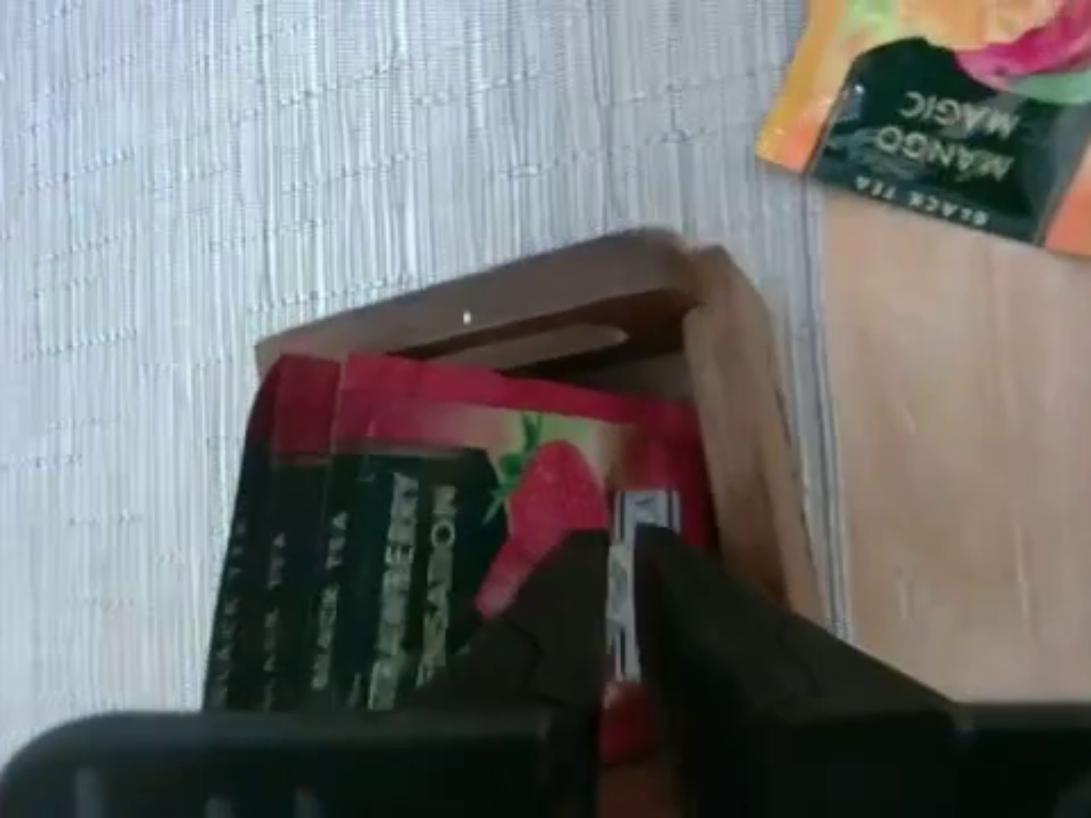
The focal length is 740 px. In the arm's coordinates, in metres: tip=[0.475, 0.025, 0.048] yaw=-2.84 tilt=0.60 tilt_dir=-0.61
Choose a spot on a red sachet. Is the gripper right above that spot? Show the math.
Red sachet: pixel (494, 489)
Where the gripper would land: (681, 531)
Offset right in the image ≈ -0.014 m
Offset up in the image ≈ 0.009 m
Image right, in the arm's axes = (cos(yaw), sin(yaw)) = (cos(-2.84), sin(-2.84)) = (-0.955, -0.297)
Image up, in the arm's axes = (-sin(yaw), cos(yaw)) = (0.297, -0.955)
Move = offset right × image right + offset up × image up = -0.014 × (-0.955, -0.297) + 0.009 × (0.297, -0.955) = (0.016, -0.004) m
Goal = tip + move = (0.475, 0.025) + (0.016, -0.004) = (0.491, 0.021) m
Length of the move = √(0.016² + (-0.004)²) = 0.016 m
Lined up (within 0.02 m)? 0.016 < 0.02, so yes
